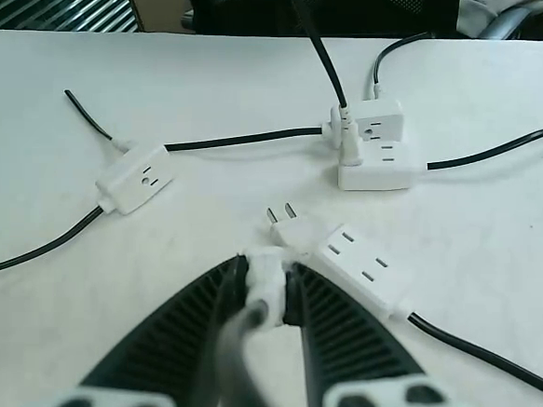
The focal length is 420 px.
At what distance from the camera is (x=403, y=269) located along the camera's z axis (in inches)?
8.22

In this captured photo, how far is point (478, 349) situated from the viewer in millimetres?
191

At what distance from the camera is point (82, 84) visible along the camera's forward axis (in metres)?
0.417

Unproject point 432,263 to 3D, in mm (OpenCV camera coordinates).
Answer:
(90, 33, 230)

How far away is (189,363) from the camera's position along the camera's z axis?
0.287 ft

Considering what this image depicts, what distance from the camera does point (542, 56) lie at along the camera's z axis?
0.355 metres

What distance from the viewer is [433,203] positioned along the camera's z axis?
25.9 centimetres

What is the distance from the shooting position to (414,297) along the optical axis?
217 mm

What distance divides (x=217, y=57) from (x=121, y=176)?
7.98 inches

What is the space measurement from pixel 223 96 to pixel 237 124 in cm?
4.5

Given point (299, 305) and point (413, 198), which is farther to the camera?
point (413, 198)

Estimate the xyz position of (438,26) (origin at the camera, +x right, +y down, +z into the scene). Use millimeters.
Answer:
(248, -263, 621)

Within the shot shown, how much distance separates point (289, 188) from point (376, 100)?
0.089 metres

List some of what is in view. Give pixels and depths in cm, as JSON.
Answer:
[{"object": "white two-prong plug", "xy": [287, 230], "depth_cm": 24.3}, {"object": "loose white socket", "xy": [361, 264], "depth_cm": 20.8}]

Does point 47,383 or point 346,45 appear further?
point 346,45

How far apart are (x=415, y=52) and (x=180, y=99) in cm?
21.9

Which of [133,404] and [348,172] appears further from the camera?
[348,172]

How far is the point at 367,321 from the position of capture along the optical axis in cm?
9.9
